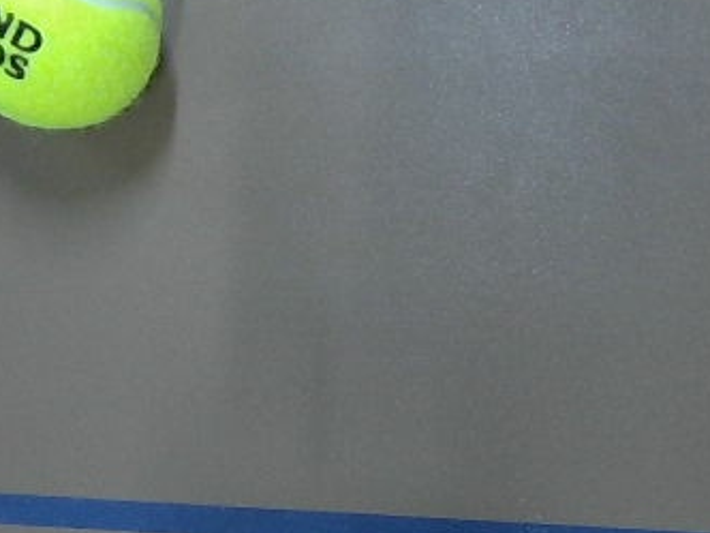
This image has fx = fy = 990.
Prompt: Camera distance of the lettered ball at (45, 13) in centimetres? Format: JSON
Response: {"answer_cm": 29.6}

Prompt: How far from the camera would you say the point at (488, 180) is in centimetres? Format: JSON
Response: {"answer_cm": 33.1}

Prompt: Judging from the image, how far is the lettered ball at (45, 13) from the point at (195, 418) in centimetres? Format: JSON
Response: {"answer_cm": 13.2}

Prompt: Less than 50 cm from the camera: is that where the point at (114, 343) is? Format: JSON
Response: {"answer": true}

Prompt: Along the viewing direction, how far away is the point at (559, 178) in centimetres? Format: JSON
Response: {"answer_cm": 32.8}

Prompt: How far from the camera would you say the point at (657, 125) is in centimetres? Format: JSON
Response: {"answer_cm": 32.7}

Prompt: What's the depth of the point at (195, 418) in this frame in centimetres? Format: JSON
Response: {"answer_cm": 32.8}

